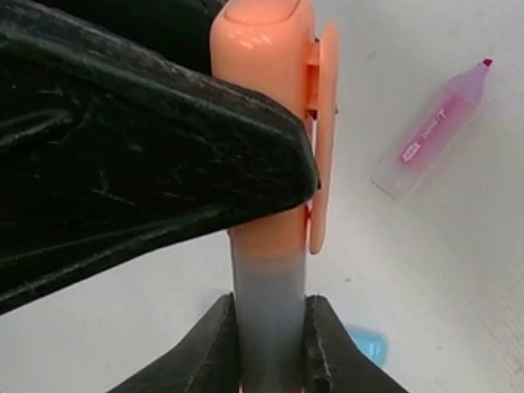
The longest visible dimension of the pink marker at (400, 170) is 10.3 centimetres.
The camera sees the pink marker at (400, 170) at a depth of 37.6 centimetres.
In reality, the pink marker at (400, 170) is 2.3 centimetres wide.
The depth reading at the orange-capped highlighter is 9.3 centimetres.
